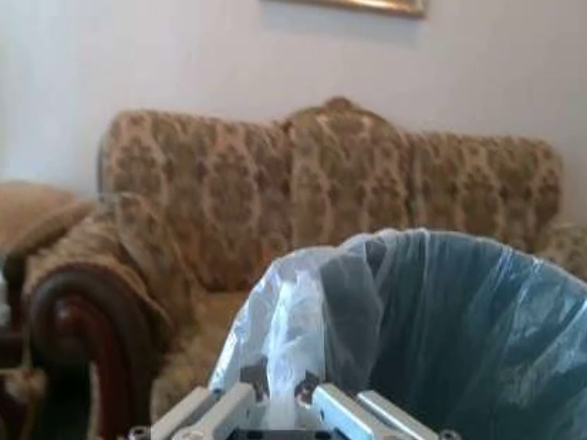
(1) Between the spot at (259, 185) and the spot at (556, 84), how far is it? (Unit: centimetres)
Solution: 166.0 centimetres.
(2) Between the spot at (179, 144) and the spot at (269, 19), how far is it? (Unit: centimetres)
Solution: 64.3 centimetres.
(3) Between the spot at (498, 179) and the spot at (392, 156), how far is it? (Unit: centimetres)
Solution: 48.0 centimetres.
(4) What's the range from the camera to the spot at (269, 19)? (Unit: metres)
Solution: 2.038 metres.
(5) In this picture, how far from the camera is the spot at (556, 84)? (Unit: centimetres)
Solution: 245.6 centimetres.
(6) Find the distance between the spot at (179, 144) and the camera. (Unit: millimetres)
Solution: 1713 millimetres.
